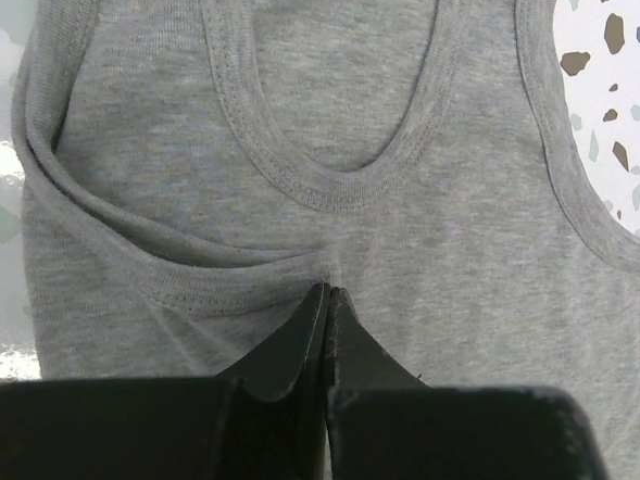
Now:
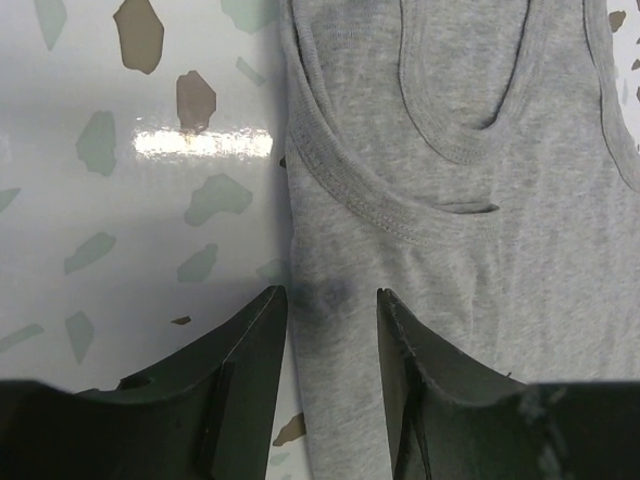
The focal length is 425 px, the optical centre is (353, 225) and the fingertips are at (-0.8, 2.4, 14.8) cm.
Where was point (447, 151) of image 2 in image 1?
[300, 194]
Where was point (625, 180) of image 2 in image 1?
[595, 252]
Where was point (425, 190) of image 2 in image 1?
[268, 238]
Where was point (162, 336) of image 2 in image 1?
out of view
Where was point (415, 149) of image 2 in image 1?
[251, 188]
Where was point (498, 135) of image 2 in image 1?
[374, 180]
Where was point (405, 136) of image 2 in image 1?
[237, 172]
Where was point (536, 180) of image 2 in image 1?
[441, 240]
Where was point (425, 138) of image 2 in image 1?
[266, 177]
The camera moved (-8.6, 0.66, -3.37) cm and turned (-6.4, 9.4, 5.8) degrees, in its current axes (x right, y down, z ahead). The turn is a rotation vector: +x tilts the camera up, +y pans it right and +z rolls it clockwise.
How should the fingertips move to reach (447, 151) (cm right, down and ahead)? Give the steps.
Match in image 1: (300, 194)
Lens distortion: small
Corrected for the turn = (300, 194) rotated by (6.4, -9.4, -5.8) degrees = (220, 153)
Shift in x = 220 - 447 = -227 px
Pixels from centre = 220 - 353 = -133 px
Depth = (focal length * move right - pixels from centre * move ahead) / shift = (425 * (-8.6) - (-133) * (-3.37)) / (-227) = (-3655 - 448.21) / (-227) = -4103.21 / (-227) = 18.1 cm
Right of the camera = (x - centre x) * depth / focal length = (447 - 353) * 18.1 / 425 = 4.0 cm
Down from the camera = (y - centre y) * depth / focal length = (151 - 225) * 18.1 / 425 = -3.2 cm
Offset = (right, down, depth) - fingertips = (4.0, -3.2, 18.1) - (-0.8, 2.4, 14.8) = (4.8, -5.6, 3.3) cm
Is that point where the fingertips would close? no
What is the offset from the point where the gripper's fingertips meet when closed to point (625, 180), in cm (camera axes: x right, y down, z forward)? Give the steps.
Match in image 1: (595, 252)
Lens distortion: small
Corrected for the turn = (595, 252) rotated by (6.4, -9.4, -5.8) degrees = (509, 185)
Shift in x = 509 - 625 = -116 px
Pixels from centre = 509 - 353 = 156 px
Depth = (focal length * move right - pixels from centre * move ahead) / shift = (425 * (-8.6) - 156 * (-3.37)) / (-116) = (-3655 - (-525.72)) / (-116) = -3129.28 / (-116) = 27.0 cm
Right of the camera ≈ 17.5 cm
Down from the camera ≈ -2.9 cm
Offset = (right, down, depth) - fingertips = (17.5, -2.9, 27.0) - (-0.8, 2.4, 14.8) = (18.3, -5.3, 12.2) cm
Is that point where the fingertips would close? no
